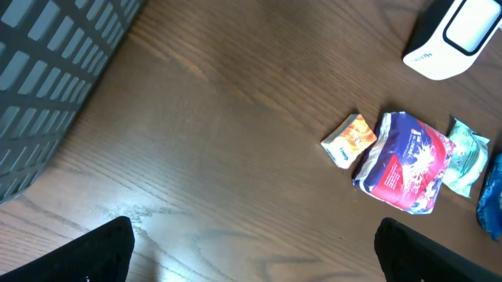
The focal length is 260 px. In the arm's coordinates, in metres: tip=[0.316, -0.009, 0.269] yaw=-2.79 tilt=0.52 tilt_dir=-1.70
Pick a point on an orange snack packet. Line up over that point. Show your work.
Orange snack packet: at (353, 137)
Spot straight below the gripper: (202, 163)
Error right in the picture ≈ 0.220 m
Error up in the picture ≈ 0.040 m
Picture right, in the arm's axes = (cos(yaw), sin(yaw)) = (cos(-2.79), sin(-2.79)) = (-0.939, -0.344)
Picture up, in the arm's axes = (-sin(yaw), cos(yaw)) = (0.344, -0.939)
Move = error right * picture right + error up * picture up = 0.220 * (-0.939, -0.344) + 0.040 * (0.344, -0.939) = (-0.193, -0.113) m
New position = tip + move = (0.316, -0.009) + (-0.193, -0.113) = (0.123, -0.122) m
Length of the move = sqrt((-0.193)^2 + (-0.113)^2) = 0.224 m
Lined up before the move (within 0.02 m)? 0.224 >= 0.02, so no
